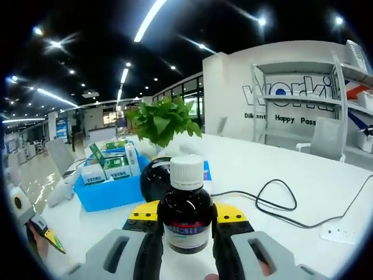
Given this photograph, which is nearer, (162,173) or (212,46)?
(162,173)

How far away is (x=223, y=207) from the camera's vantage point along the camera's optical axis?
0.088 m

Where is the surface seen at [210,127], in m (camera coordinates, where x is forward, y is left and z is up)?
(3.165, -0.496, 0.442)

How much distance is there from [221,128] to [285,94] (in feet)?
4.667

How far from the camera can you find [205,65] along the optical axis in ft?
9.334

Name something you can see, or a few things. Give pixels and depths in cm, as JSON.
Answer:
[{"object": "dark medicine bottle", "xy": [187, 216], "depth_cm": 8.0}]

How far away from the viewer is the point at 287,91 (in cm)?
158.0

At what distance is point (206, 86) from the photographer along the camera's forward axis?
3001 mm

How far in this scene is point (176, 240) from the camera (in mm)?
82

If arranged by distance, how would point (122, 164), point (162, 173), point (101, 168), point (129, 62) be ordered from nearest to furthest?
point (162, 173) → point (101, 168) → point (122, 164) → point (129, 62)

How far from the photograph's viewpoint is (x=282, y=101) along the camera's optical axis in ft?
5.642

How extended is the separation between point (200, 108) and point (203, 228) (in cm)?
443.6

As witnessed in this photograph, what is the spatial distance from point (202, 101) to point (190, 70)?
1.273 metres

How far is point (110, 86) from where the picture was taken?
442.9 cm

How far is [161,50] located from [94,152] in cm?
344.1

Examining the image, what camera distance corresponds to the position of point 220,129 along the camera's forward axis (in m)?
2.011

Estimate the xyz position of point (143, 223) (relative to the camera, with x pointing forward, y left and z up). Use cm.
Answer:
(6.6, 3.3, -5.4)
